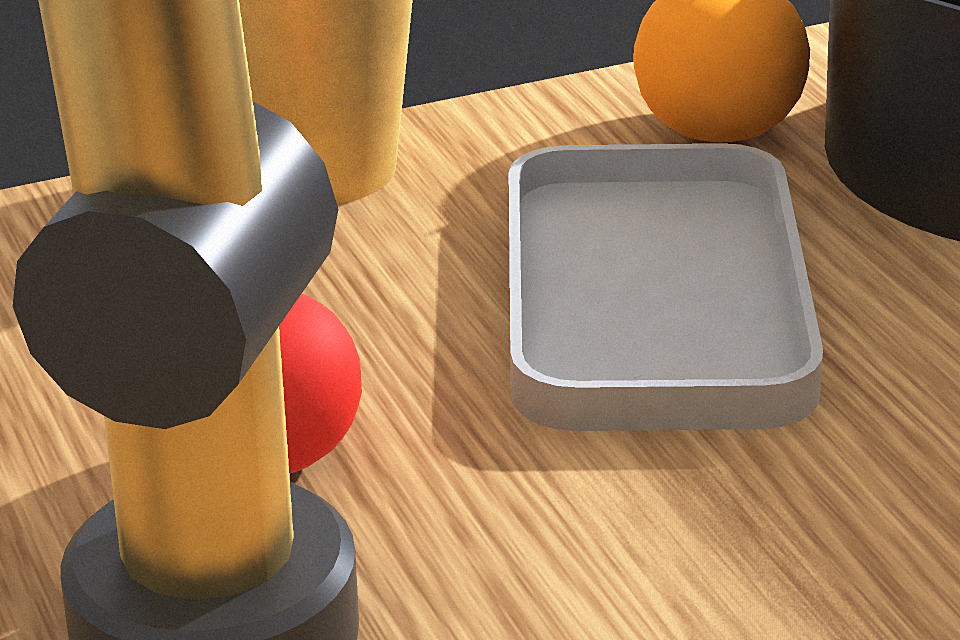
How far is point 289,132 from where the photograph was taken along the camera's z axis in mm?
672

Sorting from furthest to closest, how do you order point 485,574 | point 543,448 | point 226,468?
point 543,448
point 485,574
point 226,468

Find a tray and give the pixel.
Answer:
(658, 290)

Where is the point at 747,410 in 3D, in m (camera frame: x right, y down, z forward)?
(0.090, 0.030, 0.821)

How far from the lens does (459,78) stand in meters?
3.110

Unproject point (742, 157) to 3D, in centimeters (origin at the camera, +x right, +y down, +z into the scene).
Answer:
(10.3, -6.4, 96.1)

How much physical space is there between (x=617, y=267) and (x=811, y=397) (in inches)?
4.45

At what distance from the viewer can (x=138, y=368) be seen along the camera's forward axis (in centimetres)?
64.3

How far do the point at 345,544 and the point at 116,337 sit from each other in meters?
0.114

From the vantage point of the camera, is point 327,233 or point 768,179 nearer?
point 327,233

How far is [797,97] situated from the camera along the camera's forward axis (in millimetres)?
986

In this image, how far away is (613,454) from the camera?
81.4 centimetres

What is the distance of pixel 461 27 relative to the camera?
10.631ft

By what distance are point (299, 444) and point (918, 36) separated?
0.287 metres

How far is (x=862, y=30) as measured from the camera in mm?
926

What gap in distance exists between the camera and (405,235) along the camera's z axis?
94.2cm

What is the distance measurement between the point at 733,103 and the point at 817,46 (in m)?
0.127

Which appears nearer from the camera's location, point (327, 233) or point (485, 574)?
point (327, 233)
